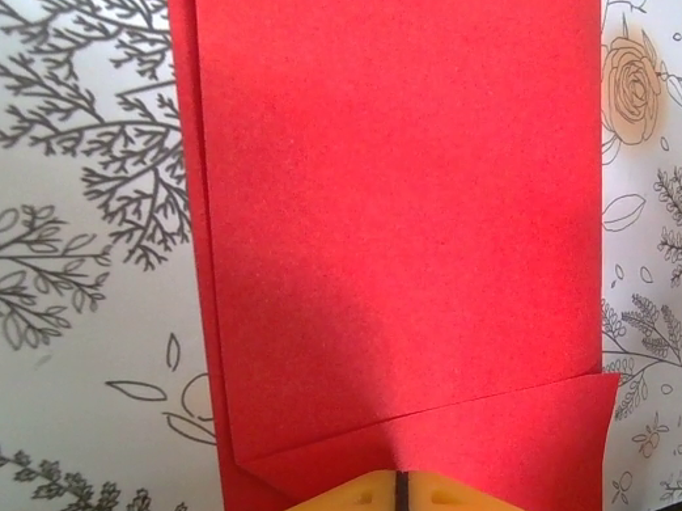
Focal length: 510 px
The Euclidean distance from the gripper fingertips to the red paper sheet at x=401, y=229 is 2 inches.
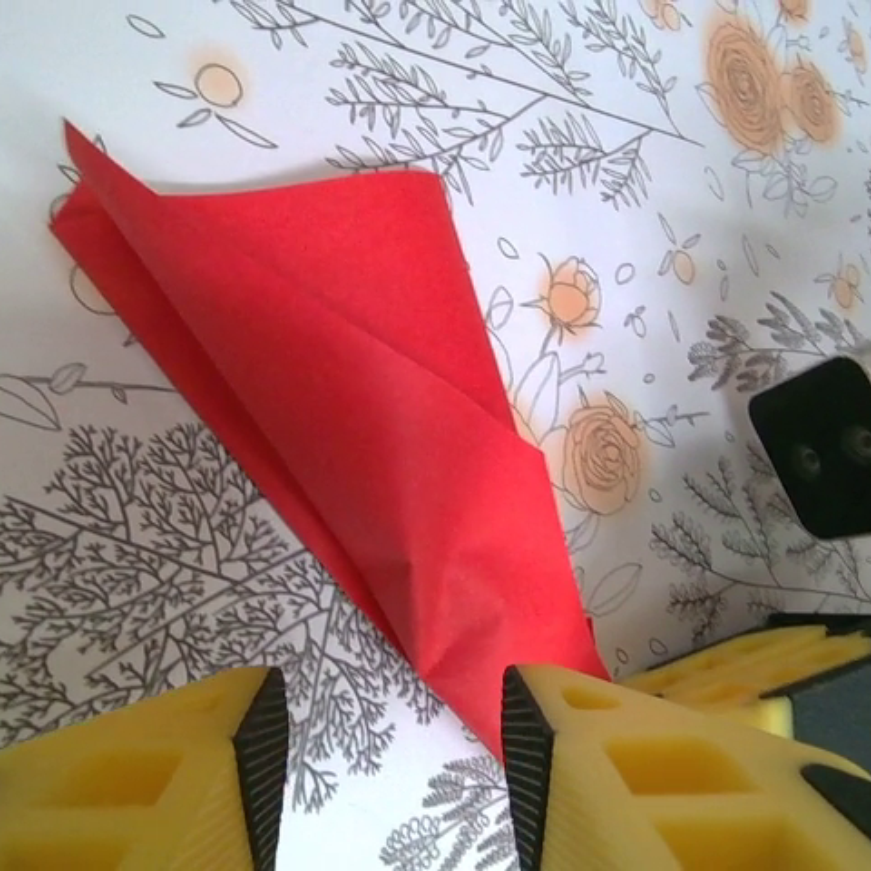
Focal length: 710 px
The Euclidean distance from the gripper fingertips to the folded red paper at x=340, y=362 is 2 inches.
